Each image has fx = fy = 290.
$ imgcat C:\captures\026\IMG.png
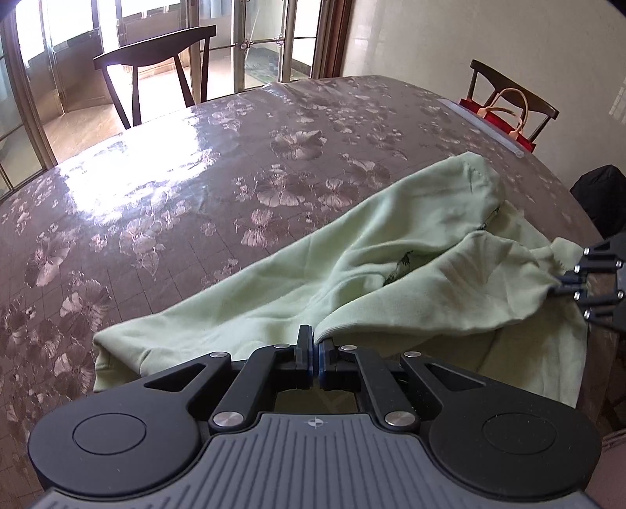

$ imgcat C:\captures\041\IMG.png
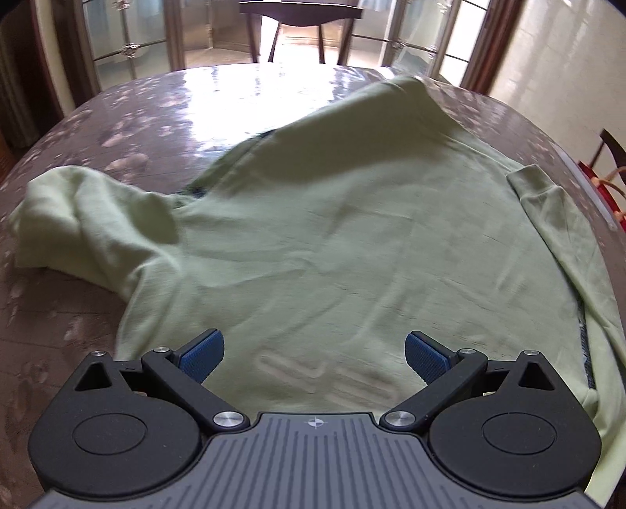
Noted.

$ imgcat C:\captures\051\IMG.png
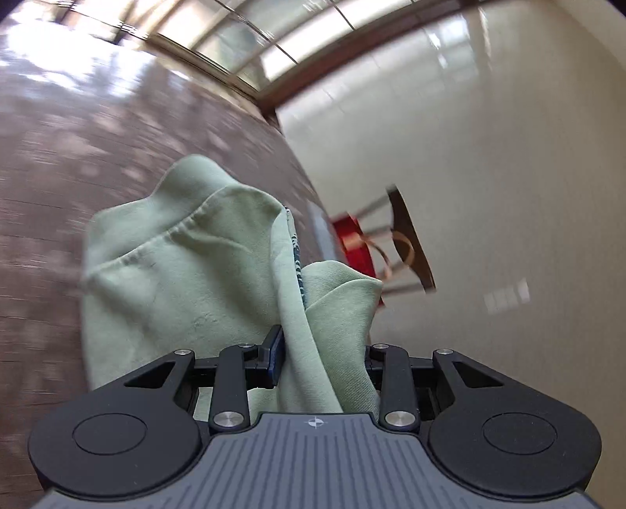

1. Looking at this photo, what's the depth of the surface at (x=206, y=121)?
About 41.5 centimetres.
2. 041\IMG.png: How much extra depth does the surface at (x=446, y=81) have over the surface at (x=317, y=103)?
About 164.7 centimetres.
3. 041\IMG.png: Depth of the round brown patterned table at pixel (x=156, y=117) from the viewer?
About 37.5 centimetres.
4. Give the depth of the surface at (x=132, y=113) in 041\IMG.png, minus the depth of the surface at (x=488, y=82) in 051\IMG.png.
-102.8 centimetres.
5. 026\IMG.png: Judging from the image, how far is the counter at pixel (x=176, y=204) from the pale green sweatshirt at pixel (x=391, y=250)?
About 26.8 centimetres.
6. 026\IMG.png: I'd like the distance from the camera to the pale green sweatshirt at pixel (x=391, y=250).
About 28.7 centimetres.
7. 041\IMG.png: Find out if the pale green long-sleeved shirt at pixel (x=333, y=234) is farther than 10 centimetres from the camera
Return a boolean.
True
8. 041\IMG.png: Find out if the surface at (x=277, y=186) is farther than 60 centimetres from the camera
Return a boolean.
False
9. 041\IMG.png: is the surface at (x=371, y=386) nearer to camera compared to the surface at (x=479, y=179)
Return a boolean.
True
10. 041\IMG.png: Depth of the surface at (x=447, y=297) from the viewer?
About 24.4 centimetres.
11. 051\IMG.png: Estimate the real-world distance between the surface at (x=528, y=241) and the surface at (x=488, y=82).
About 108.9 centimetres.
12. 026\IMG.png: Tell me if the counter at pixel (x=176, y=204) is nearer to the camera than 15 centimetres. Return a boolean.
False
